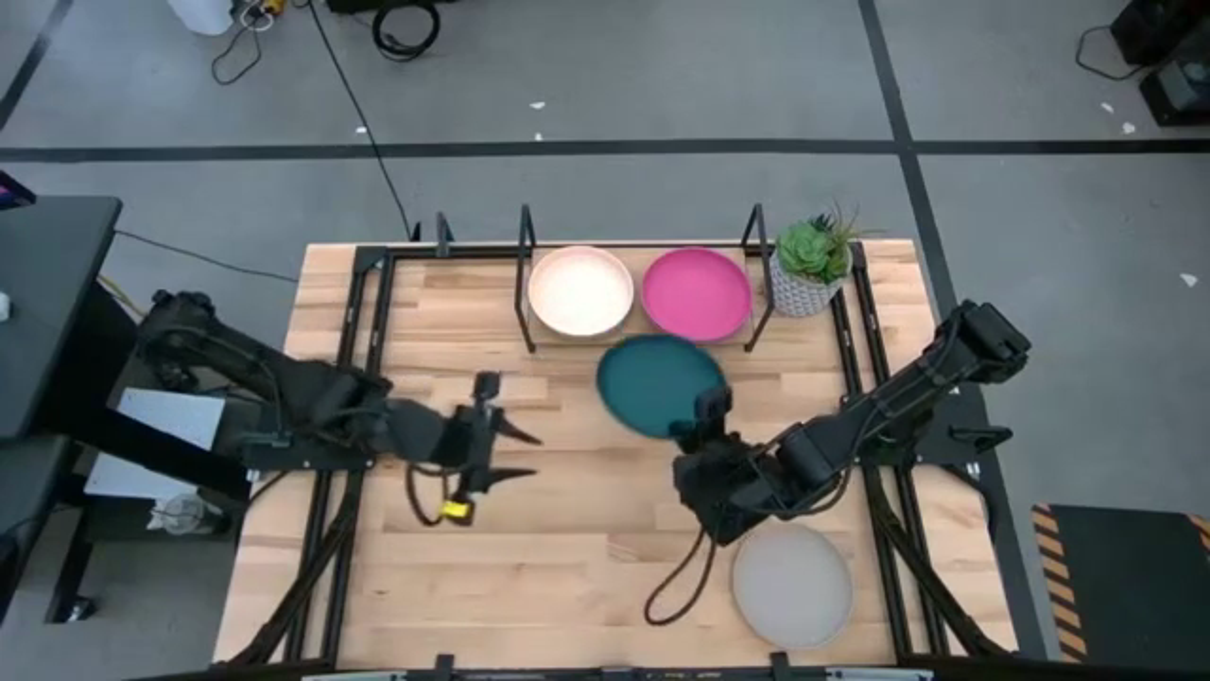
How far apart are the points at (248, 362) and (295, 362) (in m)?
0.049
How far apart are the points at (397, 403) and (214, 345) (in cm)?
23.3
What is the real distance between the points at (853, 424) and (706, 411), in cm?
17.4
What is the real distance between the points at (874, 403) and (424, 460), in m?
0.502
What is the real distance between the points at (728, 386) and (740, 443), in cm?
7.3
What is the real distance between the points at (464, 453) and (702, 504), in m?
0.272
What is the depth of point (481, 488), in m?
0.703
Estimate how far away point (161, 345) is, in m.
0.674
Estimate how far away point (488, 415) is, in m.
0.727
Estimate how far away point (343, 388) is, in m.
0.645
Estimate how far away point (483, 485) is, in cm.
70.4
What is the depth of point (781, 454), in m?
0.670
